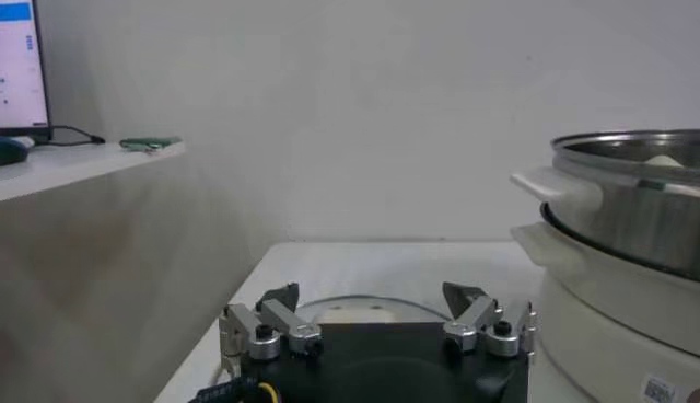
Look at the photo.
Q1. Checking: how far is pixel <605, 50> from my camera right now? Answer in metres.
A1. 0.574 m.

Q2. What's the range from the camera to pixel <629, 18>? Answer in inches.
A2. 22.0 in.

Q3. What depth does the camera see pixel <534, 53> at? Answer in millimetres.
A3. 585 mm.

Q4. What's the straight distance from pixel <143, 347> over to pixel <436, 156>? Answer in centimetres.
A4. 77.0 cm.

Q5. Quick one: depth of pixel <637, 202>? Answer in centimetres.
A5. 25.8 cm.

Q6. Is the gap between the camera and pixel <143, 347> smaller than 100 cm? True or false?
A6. True.

